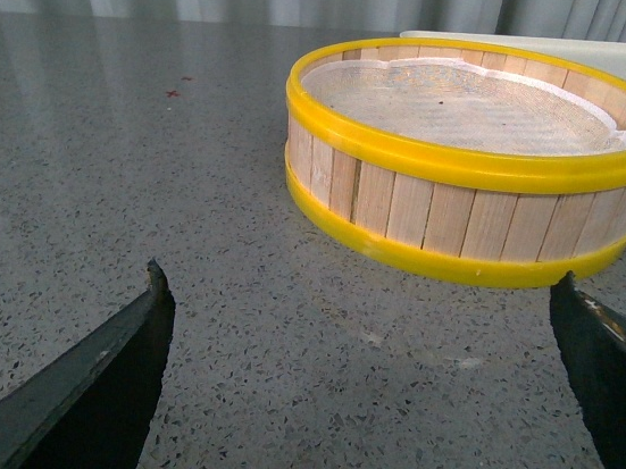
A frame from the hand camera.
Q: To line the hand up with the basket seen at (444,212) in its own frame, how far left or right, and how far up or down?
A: 4.8 cm to the right, 3.5 cm down
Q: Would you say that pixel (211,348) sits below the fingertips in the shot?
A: yes
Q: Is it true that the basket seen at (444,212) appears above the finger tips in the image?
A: yes
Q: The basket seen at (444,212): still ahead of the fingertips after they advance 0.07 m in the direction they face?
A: yes
